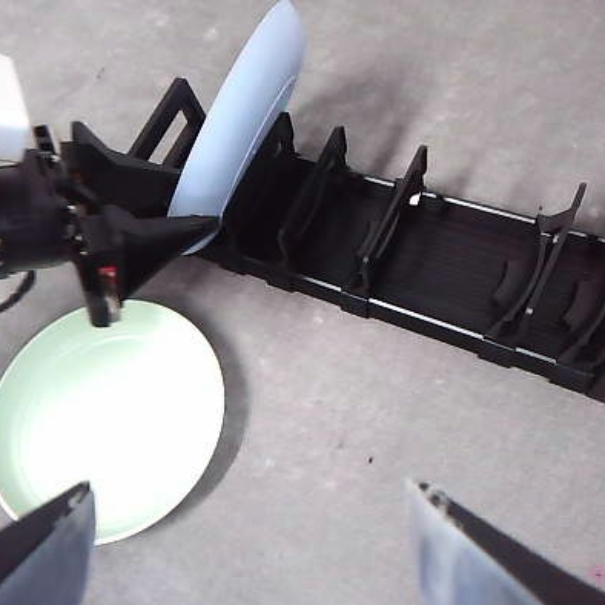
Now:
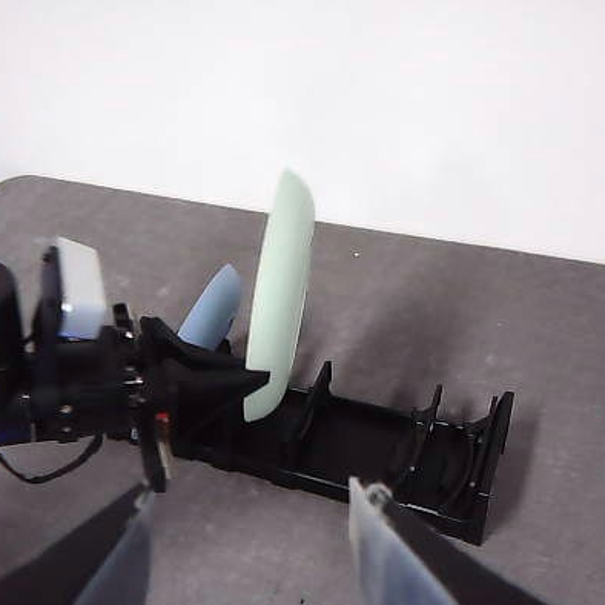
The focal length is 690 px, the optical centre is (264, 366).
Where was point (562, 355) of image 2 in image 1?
out of view
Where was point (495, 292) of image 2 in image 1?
out of view
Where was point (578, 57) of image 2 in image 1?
out of view
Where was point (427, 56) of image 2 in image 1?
out of view
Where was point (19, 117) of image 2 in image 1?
out of view
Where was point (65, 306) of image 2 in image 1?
out of view
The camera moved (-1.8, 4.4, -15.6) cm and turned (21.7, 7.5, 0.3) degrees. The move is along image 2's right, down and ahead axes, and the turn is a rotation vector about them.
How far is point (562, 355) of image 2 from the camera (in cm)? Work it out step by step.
Same point in image 1: out of view, so can't triangulate
Depth ~ 74.9 cm
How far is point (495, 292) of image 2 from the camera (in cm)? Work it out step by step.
Same point in image 1: out of view, so can't triangulate
Depth ~ 83.2 cm
